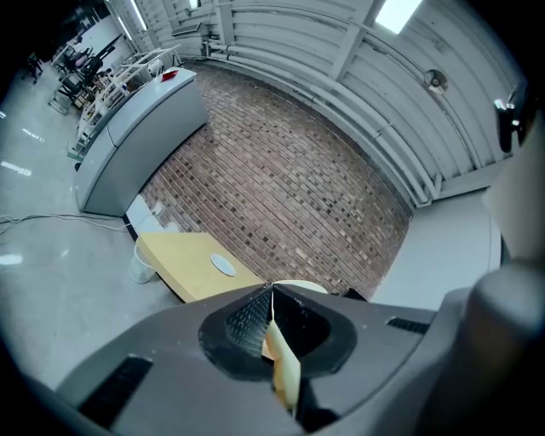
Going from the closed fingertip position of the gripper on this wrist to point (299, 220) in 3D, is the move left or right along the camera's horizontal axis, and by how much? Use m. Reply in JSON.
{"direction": "right", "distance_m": 0.234}

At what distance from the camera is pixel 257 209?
1.15m

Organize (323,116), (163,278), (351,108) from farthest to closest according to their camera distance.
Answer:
(323,116) > (351,108) > (163,278)

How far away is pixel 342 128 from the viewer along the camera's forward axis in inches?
53.94

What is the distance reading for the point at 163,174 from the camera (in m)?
1.14

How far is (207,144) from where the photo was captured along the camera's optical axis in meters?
1.21

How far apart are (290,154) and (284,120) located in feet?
1.69

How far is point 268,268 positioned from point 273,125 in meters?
1.53

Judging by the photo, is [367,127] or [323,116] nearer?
[367,127]

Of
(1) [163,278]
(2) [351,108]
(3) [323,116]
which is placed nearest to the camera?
(1) [163,278]

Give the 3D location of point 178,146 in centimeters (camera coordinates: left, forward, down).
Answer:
(110.8, 119.1, -84.1)

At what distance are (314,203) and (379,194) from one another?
902 millimetres

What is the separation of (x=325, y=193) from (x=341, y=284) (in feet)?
3.06

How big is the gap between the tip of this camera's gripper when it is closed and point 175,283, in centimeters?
36.5

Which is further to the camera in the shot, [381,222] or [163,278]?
[381,222]

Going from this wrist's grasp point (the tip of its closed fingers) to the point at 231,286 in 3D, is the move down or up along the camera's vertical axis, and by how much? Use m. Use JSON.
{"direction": "down", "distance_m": 0.250}

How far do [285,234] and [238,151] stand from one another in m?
0.97

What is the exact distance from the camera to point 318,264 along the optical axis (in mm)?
1128

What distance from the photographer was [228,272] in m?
0.60

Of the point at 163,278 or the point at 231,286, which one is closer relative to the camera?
the point at 163,278

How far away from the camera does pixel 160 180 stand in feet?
3.71

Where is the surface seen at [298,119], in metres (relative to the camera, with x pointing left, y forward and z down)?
(-0.312, 1.335, -1.216)

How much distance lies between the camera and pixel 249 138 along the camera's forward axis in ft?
4.10

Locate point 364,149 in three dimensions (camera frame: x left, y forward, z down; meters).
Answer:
(-1.210, 1.363, -0.912)

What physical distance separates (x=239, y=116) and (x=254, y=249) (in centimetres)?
153.6

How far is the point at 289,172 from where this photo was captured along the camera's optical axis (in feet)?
4.01

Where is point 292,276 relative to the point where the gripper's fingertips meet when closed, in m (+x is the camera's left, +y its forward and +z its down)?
(-0.168, 0.990, 0.472)
